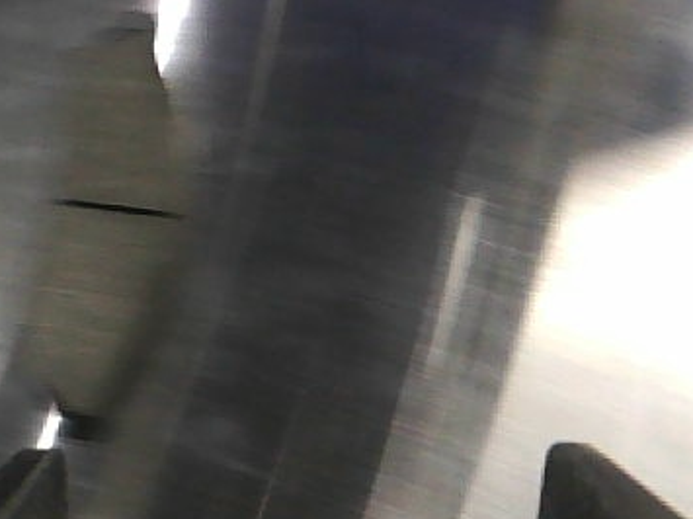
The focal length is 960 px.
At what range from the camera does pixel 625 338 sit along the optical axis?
26.1 cm

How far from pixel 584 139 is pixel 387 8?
0.218ft

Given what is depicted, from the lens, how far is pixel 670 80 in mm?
272

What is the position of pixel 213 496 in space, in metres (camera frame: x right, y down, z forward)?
(-0.034, 0.062, 0.249)

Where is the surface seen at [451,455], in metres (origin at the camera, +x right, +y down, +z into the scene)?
(0.028, 0.052, 0.258)

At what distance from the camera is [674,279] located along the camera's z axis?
0.862ft

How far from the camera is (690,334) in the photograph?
0.853 feet

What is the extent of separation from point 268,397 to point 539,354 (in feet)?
0.24

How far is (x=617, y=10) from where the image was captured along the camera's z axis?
27.6cm

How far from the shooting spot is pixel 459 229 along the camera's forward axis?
0.27 meters

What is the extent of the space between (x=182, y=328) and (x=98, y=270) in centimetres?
3.0

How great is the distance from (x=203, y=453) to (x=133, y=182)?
7.8 centimetres

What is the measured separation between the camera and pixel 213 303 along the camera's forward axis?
0.26 meters

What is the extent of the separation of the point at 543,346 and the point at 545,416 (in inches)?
0.73

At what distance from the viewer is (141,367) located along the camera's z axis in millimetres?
261

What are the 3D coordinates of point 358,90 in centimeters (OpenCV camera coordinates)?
(0.3, -4.8, 27.3)

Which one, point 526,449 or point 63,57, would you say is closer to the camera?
point 526,449

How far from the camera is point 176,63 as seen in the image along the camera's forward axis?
0.901 ft

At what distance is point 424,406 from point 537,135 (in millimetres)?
81

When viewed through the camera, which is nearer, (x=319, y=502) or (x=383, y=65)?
(x=319, y=502)
